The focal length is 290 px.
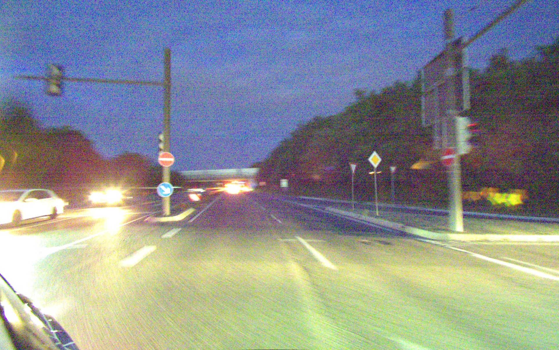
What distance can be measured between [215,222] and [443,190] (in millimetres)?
21012

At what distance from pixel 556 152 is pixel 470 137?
678 inches

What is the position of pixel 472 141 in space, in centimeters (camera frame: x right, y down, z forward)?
(603, -95, 886)

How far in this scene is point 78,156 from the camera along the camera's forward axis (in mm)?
44490

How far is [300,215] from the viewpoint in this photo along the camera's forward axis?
50.2 ft

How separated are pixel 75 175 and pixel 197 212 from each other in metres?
37.5

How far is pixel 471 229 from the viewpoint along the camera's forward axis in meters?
9.44

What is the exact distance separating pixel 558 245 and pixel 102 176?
198ft

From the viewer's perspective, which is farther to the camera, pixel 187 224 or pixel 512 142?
pixel 512 142

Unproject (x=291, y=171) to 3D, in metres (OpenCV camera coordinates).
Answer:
(3.15, -0.44, 58.31)

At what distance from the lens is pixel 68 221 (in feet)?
43.1

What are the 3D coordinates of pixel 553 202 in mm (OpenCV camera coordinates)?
(19076, 1879, 19893)

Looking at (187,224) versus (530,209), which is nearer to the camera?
(187,224)

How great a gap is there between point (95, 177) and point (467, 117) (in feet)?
182

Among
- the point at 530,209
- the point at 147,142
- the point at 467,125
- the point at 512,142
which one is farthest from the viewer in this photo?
the point at 512,142

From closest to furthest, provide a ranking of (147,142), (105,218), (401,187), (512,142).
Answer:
(147,142)
(105,218)
(512,142)
(401,187)

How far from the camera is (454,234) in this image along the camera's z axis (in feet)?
27.9

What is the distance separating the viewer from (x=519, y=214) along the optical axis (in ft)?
58.4

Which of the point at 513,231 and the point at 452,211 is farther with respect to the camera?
the point at 452,211

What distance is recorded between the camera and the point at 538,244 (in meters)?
7.74

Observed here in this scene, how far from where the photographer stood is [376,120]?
47.6 metres

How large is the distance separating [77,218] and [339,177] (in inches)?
1219

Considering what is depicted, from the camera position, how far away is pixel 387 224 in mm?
11350
